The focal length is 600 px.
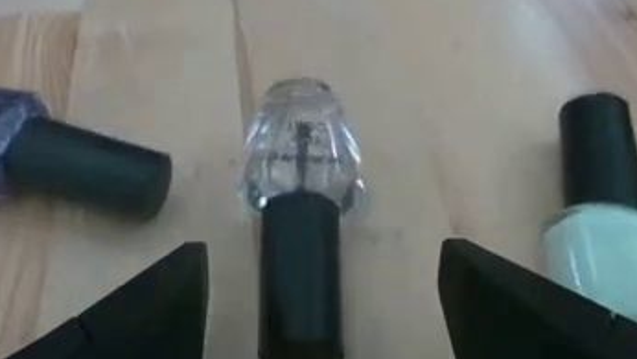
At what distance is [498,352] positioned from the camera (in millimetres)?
88

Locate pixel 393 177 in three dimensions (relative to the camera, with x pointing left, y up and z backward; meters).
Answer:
(-0.017, 0.001, -0.143)

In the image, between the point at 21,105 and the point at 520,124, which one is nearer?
the point at 21,105

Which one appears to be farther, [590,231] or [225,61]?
[225,61]

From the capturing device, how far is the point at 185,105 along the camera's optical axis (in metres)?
0.150

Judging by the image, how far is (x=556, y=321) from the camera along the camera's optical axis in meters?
0.076

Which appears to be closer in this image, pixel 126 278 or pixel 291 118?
pixel 126 278

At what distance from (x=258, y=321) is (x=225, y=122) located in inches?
2.15

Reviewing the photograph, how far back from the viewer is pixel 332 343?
10.9 cm

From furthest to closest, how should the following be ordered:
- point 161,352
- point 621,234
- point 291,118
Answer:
point 291,118 → point 621,234 → point 161,352

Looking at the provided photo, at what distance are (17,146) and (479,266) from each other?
0.096 metres

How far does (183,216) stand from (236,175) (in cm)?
1.6

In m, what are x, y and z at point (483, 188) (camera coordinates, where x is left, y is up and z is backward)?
(-0.038, -0.002, -0.143)

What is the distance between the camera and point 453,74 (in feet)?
0.538

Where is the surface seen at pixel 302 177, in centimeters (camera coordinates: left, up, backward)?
(0.4, 0.0, -13.0)

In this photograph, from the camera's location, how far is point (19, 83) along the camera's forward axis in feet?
0.491

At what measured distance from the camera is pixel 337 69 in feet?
0.531

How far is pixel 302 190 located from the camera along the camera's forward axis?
0.410 feet

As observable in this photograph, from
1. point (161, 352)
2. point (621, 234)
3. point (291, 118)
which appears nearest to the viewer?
point (161, 352)

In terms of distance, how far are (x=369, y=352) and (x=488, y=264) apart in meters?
0.034

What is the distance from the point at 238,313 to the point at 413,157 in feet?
0.187

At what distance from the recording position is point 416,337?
121mm

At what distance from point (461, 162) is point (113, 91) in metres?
0.090
